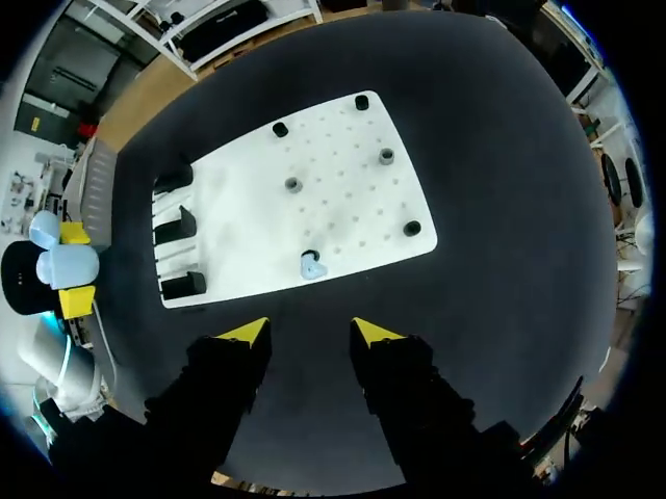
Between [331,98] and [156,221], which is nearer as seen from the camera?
[331,98]

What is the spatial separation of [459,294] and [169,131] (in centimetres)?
41.7

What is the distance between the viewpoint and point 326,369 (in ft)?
0.56

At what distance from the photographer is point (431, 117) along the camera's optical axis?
16.6cm

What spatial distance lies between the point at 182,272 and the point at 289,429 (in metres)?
0.21

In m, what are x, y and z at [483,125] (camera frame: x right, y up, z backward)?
(0.166, 0.119, -0.152)

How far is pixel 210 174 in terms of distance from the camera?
0.21 meters

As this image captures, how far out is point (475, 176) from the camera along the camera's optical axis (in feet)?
0.50

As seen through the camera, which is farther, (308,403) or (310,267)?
(308,403)

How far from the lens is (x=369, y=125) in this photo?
6.85 inches

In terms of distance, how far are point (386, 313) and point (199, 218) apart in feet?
0.66

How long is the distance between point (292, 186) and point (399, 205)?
3.44 inches

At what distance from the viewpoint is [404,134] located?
0.17 m

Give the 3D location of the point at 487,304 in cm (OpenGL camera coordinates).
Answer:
(14.5, -5.3, -14.4)

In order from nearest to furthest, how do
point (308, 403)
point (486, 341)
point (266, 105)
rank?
1. point (486, 341)
2. point (308, 403)
3. point (266, 105)

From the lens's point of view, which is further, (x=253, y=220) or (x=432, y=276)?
(x=253, y=220)

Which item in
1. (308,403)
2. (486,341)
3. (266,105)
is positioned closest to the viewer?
(486,341)

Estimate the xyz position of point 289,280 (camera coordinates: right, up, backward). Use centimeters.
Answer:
(-2.4, -3.1, -18.0)

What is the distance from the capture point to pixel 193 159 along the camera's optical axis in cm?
22.5

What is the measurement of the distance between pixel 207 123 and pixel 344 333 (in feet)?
0.94

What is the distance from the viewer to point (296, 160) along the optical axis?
0.612 feet

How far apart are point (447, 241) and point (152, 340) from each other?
0.38 meters

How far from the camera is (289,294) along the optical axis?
0.18 meters
